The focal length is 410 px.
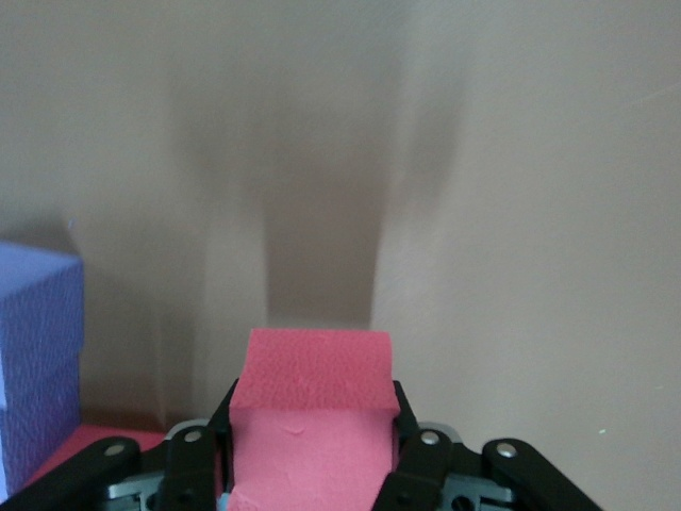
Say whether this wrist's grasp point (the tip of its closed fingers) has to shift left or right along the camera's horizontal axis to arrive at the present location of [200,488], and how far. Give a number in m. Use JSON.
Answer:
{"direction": "left", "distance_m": 0.020}

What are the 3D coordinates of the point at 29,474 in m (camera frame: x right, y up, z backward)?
(-0.179, -0.122, -0.233)

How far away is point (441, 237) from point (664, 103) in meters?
0.12

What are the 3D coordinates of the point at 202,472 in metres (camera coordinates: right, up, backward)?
(-0.032, -0.049, -0.094)

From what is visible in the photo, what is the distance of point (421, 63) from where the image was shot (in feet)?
0.65

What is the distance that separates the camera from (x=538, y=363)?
24.5 centimetres

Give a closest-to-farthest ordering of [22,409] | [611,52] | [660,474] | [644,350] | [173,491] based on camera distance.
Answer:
[173,491] < [611,52] < [22,409] < [644,350] < [660,474]

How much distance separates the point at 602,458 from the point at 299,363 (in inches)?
9.29

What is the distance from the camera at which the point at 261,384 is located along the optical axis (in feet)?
0.45

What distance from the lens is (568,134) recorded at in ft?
0.68

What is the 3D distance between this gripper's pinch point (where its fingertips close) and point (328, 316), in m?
0.08

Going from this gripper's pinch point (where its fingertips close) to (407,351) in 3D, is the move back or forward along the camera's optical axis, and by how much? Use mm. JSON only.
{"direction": "forward", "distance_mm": 82}

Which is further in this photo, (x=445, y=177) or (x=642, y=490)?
(x=642, y=490)

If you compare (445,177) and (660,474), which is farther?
(660,474)

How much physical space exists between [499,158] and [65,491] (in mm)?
213

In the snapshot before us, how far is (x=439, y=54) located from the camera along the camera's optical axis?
197 millimetres

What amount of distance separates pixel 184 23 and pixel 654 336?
1.001 feet

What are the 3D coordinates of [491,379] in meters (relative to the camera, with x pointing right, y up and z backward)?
(0.089, -0.073, -0.250)

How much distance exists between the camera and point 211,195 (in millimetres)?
223

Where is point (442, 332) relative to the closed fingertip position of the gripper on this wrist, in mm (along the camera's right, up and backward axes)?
(68, 20, -77)

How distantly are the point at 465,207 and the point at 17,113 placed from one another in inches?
9.46

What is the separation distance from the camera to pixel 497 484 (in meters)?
0.10

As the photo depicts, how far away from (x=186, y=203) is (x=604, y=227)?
0.742 feet

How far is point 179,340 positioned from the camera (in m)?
0.25

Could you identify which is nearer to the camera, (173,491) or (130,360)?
(173,491)

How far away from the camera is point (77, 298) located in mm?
239

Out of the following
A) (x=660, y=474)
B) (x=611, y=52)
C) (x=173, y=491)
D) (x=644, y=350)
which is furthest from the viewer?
(x=660, y=474)
